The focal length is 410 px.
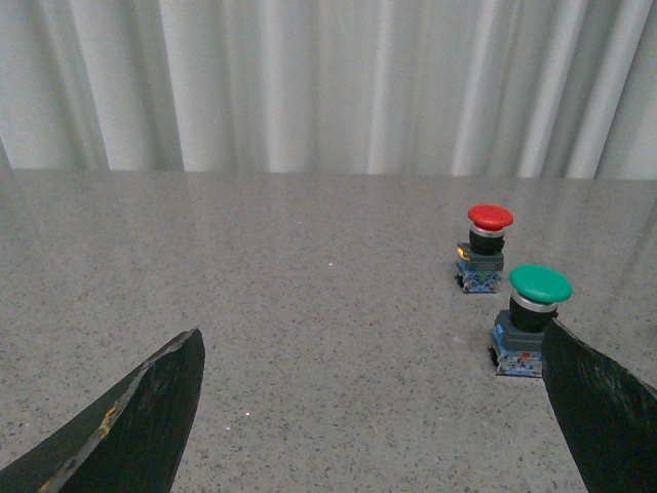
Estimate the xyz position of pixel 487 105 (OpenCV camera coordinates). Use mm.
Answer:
(242, -224, 619)

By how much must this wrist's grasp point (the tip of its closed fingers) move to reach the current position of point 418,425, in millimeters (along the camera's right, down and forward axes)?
(47, 86, 152)

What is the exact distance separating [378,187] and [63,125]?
520mm

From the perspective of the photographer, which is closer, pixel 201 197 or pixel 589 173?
pixel 201 197

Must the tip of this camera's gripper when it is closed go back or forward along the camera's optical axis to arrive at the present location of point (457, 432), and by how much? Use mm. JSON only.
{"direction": "forward", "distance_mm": 148}

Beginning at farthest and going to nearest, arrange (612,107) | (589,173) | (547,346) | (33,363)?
(589,173)
(612,107)
(33,363)
(547,346)

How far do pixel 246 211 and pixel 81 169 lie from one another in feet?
1.195

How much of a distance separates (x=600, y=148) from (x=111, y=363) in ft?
2.419

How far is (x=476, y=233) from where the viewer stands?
357 mm

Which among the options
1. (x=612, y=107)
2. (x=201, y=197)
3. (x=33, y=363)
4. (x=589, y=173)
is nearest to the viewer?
(x=33, y=363)

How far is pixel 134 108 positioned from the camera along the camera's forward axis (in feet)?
2.087

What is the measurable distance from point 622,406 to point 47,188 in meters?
0.711

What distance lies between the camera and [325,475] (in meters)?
0.225

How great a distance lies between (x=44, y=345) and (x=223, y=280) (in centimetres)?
14.9

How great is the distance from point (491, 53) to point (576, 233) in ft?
0.928

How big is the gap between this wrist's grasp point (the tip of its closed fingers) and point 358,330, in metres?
0.234

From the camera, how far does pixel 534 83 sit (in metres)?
0.617

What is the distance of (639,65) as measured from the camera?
0.606 m

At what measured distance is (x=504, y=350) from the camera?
0.281m

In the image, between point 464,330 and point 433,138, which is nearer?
point 464,330

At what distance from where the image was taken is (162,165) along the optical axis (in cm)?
69.3

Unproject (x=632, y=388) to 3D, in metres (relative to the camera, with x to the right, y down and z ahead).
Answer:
(0.057, 0.025, 0.076)

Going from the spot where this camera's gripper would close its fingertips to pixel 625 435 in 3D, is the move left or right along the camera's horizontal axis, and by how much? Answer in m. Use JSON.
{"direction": "right", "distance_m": 0.045}

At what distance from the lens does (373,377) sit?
0.944 feet

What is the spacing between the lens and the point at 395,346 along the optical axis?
31.6 cm

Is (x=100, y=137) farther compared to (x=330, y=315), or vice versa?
(x=100, y=137)

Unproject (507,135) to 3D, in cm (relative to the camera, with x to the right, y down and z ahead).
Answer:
(28.9, -18.9, 65.6)
